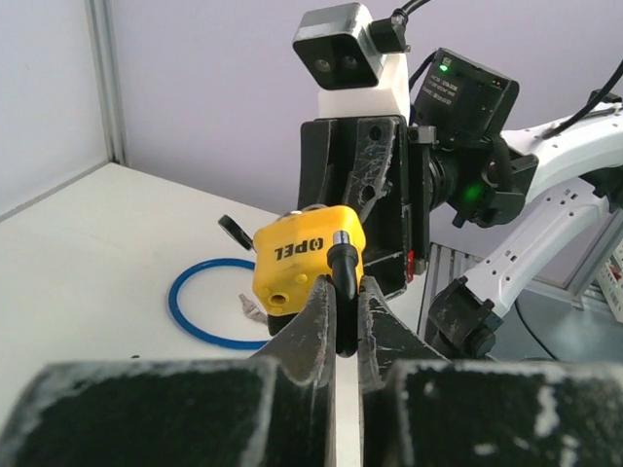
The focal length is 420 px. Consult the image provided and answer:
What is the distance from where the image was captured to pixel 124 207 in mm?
819

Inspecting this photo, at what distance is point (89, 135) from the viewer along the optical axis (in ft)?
2.955

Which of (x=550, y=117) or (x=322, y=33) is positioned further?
(x=550, y=117)

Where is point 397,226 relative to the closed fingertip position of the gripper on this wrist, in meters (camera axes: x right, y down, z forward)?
(0.035, -0.022, 0.085)

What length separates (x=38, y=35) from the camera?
0.730m

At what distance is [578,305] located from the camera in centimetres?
75.4

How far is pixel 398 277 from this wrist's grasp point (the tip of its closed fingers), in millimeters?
99

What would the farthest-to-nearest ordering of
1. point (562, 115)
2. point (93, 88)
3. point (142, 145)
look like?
point (142, 145) → point (93, 88) → point (562, 115)

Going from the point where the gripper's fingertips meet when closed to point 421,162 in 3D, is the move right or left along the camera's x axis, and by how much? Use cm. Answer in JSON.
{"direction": "right", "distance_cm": 5.0}

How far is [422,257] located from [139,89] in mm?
819

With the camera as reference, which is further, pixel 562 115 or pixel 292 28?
pixel 292 28

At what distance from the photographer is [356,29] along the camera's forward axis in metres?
0.213

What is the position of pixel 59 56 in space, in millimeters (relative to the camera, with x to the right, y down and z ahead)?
(-440, -311, 781)

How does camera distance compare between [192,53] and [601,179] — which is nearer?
[601,179]

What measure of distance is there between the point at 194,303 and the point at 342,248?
1.800 feet

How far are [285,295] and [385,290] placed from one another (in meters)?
0.086

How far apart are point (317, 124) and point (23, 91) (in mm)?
707

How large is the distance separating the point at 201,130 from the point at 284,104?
0.645 feet

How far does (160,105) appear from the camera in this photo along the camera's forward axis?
0.890 meters

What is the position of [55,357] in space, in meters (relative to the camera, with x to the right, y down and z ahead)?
(-0.315, 0.154, 0.550)

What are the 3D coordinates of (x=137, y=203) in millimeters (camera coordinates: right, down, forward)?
(-329, -57, 836)

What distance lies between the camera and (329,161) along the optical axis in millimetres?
236

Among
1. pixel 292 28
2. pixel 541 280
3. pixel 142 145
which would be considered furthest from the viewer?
pixel 142 145

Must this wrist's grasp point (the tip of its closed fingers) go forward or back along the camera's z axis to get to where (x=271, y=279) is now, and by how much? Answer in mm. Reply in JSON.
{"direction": "forward", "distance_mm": 23}

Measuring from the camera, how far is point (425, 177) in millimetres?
242

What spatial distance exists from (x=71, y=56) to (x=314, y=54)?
2.461 ft

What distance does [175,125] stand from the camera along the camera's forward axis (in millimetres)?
904
